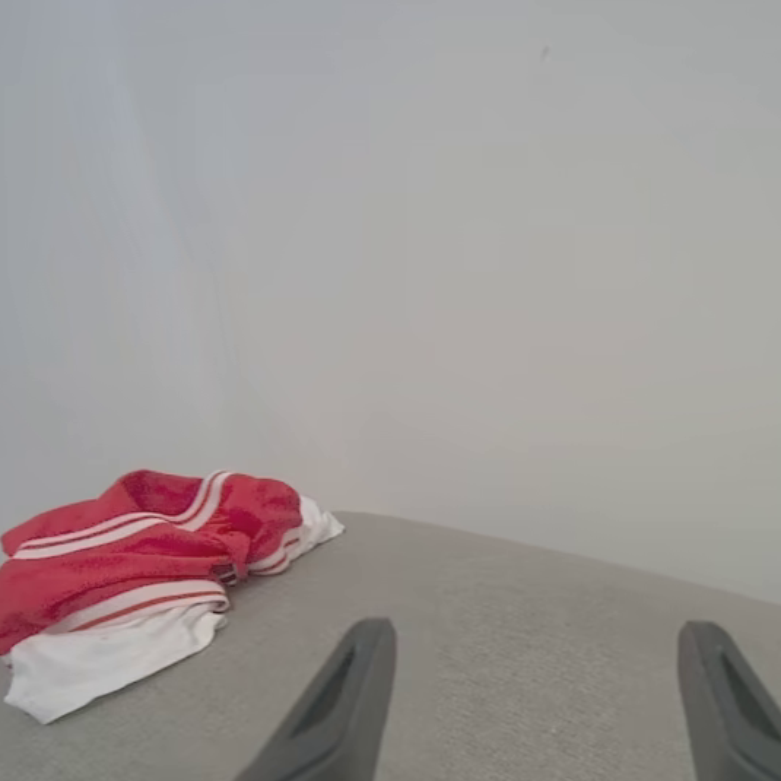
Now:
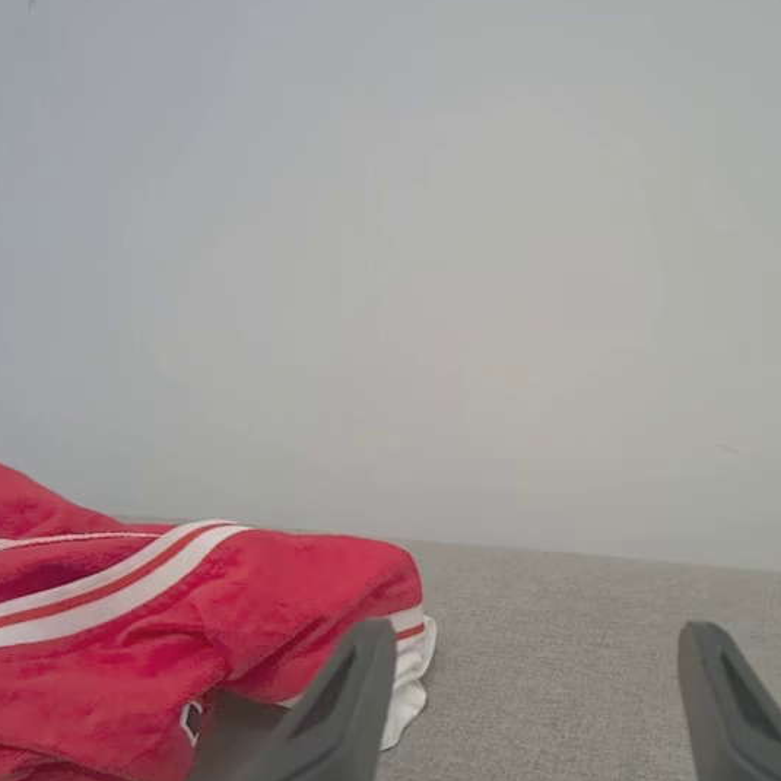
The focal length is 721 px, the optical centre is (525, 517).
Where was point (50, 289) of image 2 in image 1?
[500, 328]
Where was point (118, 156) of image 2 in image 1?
[594, 205]
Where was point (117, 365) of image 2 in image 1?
[547, 403]
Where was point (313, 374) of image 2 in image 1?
[748, 433]
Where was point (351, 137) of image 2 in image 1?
out of view
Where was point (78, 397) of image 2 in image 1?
[503, 429]
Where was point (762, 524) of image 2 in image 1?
out of view
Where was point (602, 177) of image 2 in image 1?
out of view
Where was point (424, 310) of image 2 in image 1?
out of view
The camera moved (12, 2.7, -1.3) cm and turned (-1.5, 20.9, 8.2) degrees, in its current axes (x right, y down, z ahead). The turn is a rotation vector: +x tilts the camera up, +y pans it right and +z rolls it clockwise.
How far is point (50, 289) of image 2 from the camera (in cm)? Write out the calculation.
Same point in image 1: (500, 328)
Lens distortion: too large to triangulate
Depth ≈ 56.4 cm
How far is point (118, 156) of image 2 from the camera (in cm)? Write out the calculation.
Same point in image 1: (594, 205)
Lens distortion: too large to triangulate
Depth ≈ 50.8 cm
